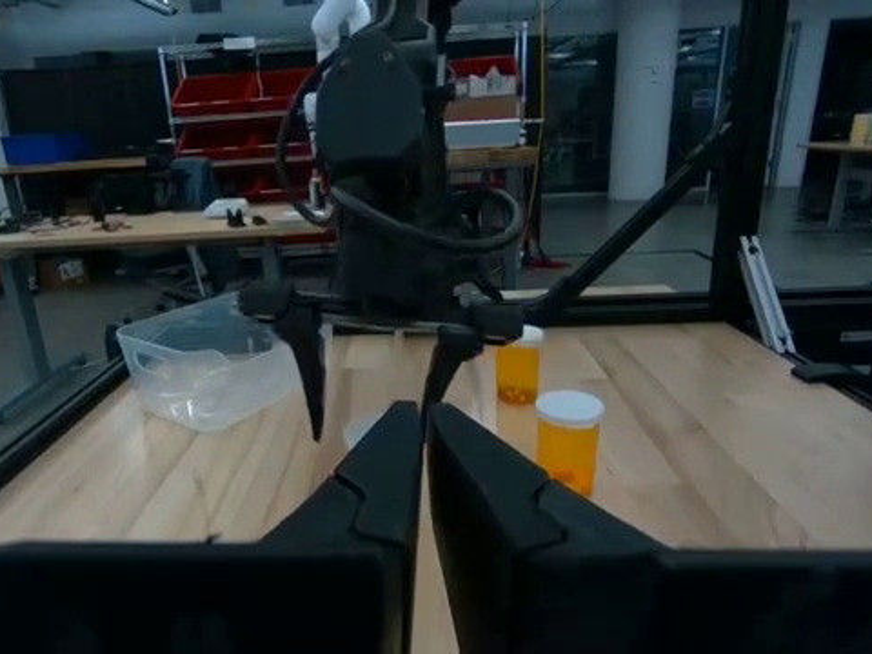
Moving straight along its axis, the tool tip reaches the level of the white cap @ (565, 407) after 0.27 m.
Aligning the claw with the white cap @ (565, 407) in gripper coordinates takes 0.12 m right and 0.13 m down.
